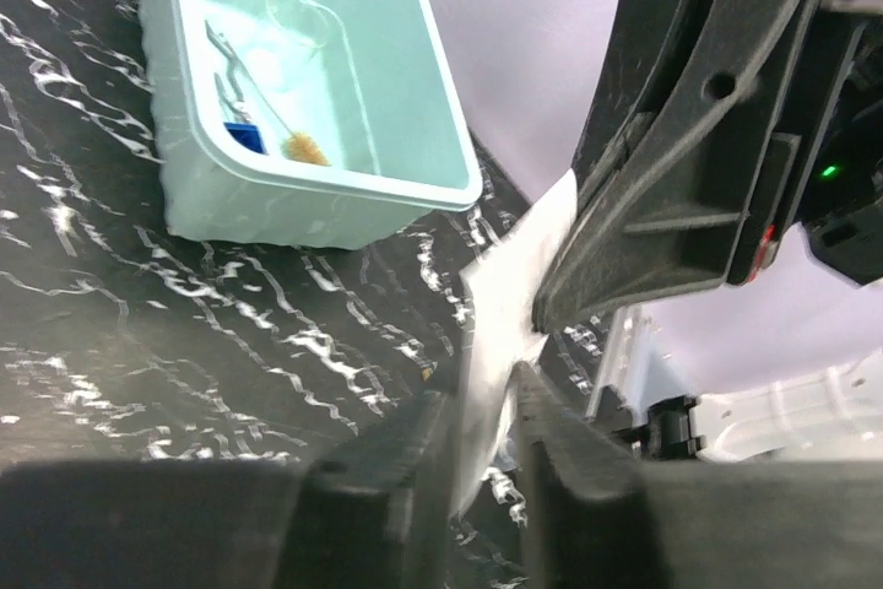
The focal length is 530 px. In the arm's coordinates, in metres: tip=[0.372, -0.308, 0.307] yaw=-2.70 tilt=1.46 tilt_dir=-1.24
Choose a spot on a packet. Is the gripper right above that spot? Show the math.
Packet: pixel (509, 308)
Going straight down, the gripper lands at: (484, 362)
Gap right in the picture: about -0.013 m (as if seen from straight overhead; perspective puts the point's pixel right of the landing spot)
Gap up in the picture: about 0.004 m
Picture right, in the arm's axes = (cos(yaw), sin(yaw)) = (cos(-2.70), sin(-2.70)) = (-0.904, -0.427)
Picture up, in the arm's axes = (-sin(yaw), cos(yaw)) = (0.427, -0.904)
Move = gap right * picture right + gap up * picture up = -0.013 * (-0.904, -0.427) + 0.004 * (0.427, -0.904) = (0.013, 0.002) m
Target = tip + move = (0.372, -0.308) + (0.013, 0.002) = (0.385, -0.306) m
Distance to move = sqrt(0.013^2 + 0.002^2) = 0.013 m
Lined up (within 0.02 m)? 0.013 < 0.02, so yes
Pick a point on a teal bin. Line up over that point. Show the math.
Teal bin: pixel (325, 204)
Going straight down, the gripper lands at: (484, 362)
Gap right in the picture: about 0.017 m (as if seen from straight overhead; perspective puts the point's pixel left of the landing spot)
Gap up in the picture: about 0.183 m
Picture right, in the arm's axes = (cos(yaw), sin(yaw)) = (cos(-2.70), sin(-2.70)) = (-0.904, -0.427)
Picture up, in the arm's axes = (-sin(yaw), cos(yaw)) = (0.427, -0.904)
Move = gap right * picture right + gap up * picture up = 0.017 * (-0.904, -0.427) + 0.183 * (0.427, -0.904) = (0.063, -0.173) m
Target = tip + move = (0.372, -0.308) + (0.063, -0.173) = (0.435, -0.481) m
Distance to move = sqrt(0.063^2 + (-0.173)^2) = 0.184 m
Lined up already (within 0.02 m)? 0.184 >= 0.02, so no
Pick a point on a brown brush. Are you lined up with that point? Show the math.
Brown brush: pixel (304, 147)
Going straight down, the gripper lands at: (484, 362)
Gap right in the picture: about 0.021 m (as if seen from straight overhead; perspective puts the point's pixel left of the landing spot)
Gap up in the picture: about 0.309 m
Picture right, in the arm's axes = (cos(yaw), sin(yaw)) = (cos(-2.70), sin(-2.70)) = (-0.904, -0.427)
Picture up, in the arm's axes = (-sin(yaw), cos(yaw)) = (0.427, -0.904)
Move = gap right * picture right + gap up * picture up = 0.021 * (-0.904, -0.427) + 0.309 * (0.427, -0.904) = (0.113, -0.288) m
Target = tip + move = (0.372, -0.308) + (0.113, -0.288) = (0.485, -0.596) m
Distance to move = sqrt(0.113^2 + (-0.288)^2) = 0.309 m
Lined up (within 0.02 m)? 0.309 >= 0.02, so no
